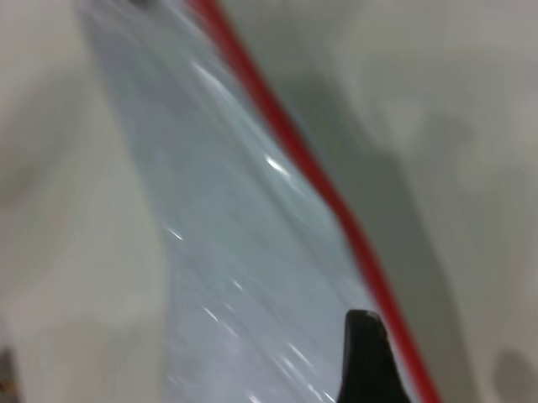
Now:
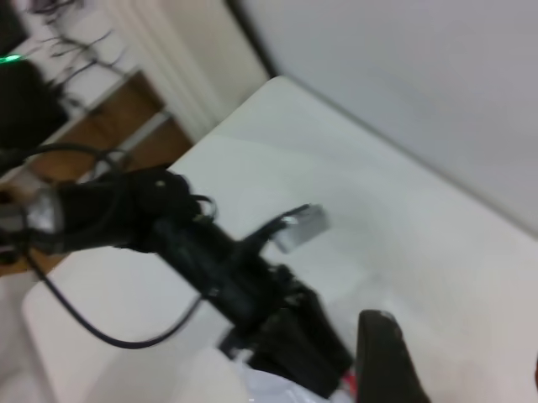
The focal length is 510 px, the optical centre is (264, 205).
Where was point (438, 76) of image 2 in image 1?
out of view
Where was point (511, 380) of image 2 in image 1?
out of view
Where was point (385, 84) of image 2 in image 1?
out of view
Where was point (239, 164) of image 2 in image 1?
out of view
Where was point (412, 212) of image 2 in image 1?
out of view
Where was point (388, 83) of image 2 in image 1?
out of view
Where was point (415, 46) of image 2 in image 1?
out of view
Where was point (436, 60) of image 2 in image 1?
out of view
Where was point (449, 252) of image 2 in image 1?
out of view
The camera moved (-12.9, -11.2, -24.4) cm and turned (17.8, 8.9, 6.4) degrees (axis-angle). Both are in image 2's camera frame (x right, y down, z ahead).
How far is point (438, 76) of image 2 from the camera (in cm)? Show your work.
Same point in image 1: out of view, so can't triangulate
Depth: about 52.5 cm
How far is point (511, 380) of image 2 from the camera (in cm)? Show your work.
Same point in image 1: out of view, so can't triangulate
Depth: about 51.0 cm
